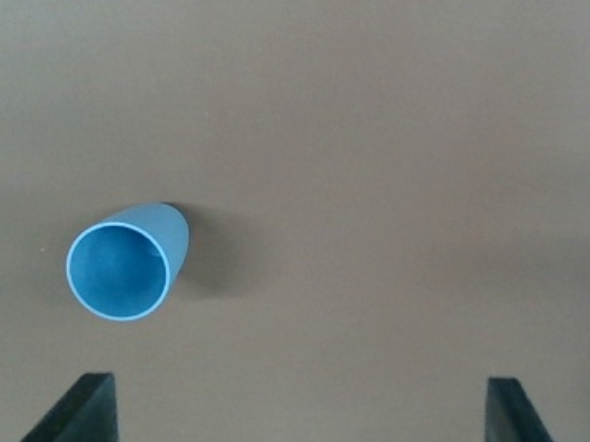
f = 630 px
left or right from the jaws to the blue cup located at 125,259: left
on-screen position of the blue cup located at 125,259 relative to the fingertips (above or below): above
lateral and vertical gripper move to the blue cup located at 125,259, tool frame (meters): left by 0.18; down by 0.07
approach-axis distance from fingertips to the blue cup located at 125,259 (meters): 0.37
